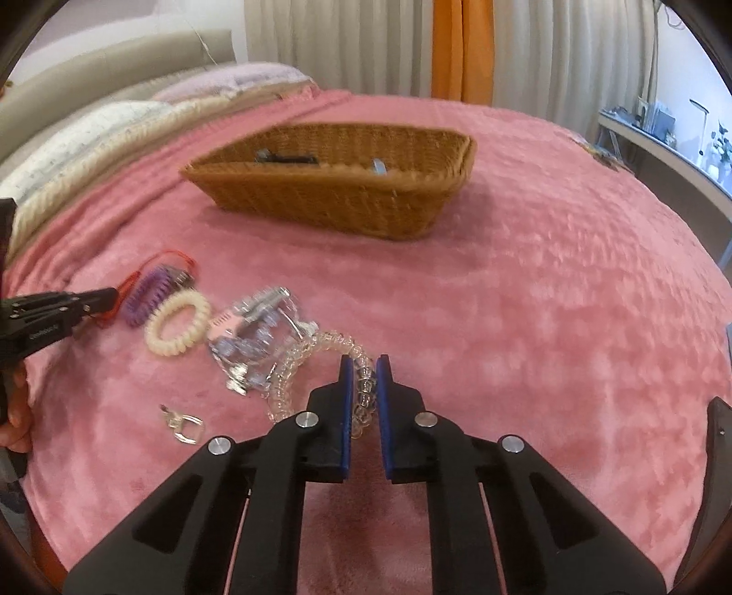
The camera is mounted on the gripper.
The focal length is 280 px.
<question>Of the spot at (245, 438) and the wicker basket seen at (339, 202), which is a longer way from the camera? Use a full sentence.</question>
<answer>In terms of distance to the camera, between the spot at (245, 438) and the wicker basket seen at (339, 202) the larger belongs to the wicker basket seen at (339, 202).</answer>
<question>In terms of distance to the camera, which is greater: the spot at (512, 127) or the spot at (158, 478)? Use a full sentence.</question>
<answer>Of the spot at (512, 127) and the spot at (158, 478), the one with the larger depth is the spot at (512, 127).</answer>
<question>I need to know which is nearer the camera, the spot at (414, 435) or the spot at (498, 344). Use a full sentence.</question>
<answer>In the depth comparison of the spot at (414, 435) and the spot at (498, 344), the closer one is the spot at (414, 435).</answer>
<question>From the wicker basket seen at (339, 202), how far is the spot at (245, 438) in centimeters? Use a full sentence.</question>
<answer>The vector from the wicker basket seen at (339, 202) to the spot at (245, 438) has a length of 16.3 cm.</answer>
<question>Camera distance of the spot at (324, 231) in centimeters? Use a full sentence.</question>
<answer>The spot at (324, 231) sits 22.9 cm from the camera.</answer>
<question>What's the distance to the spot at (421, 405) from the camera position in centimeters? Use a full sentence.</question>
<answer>From where the picture was taken, the spot at (421, 405) is about 8.8 cm away.</answer>
